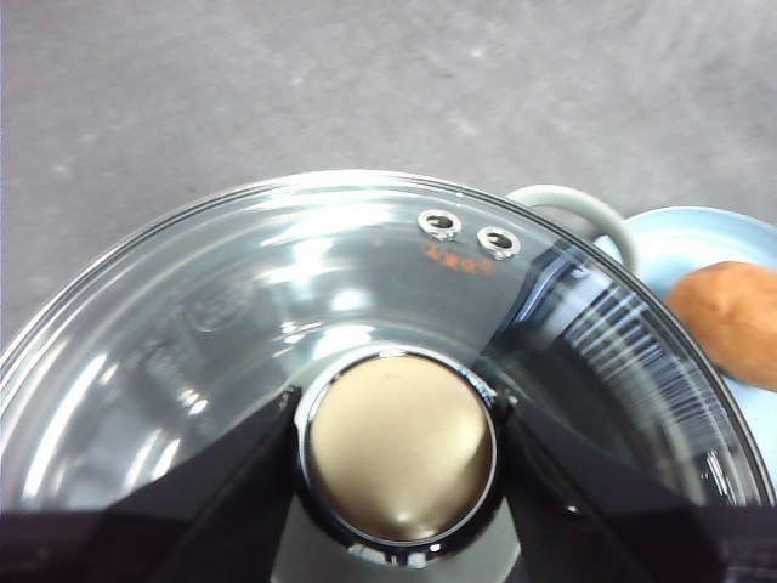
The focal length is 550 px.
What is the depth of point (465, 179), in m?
0.408
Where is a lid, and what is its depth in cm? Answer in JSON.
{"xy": [257, 286], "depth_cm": 20.7}
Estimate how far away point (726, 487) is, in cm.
17.9
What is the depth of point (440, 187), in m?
0.215
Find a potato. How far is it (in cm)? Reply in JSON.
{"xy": [724, 300], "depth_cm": 31.4}
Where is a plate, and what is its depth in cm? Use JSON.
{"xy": [681, 239], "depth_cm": 38.6}
